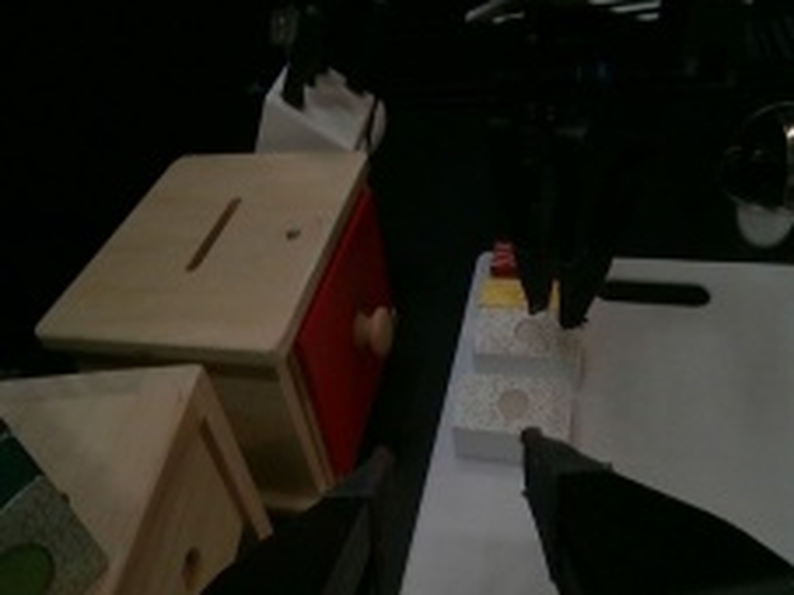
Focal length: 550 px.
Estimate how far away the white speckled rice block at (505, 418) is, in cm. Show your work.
Physical size ≈ 7.0 cm
Edges: (456, 418), (571, 418)
Size in the image = 571 − 456 = 115 px
Distance from the camera = focal length × physical size ÷ size in the image = 550 × 7.0 ÷ 115 = 33.5 cm
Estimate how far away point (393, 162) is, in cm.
57.6
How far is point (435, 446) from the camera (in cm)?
35.5
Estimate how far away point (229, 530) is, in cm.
25.5
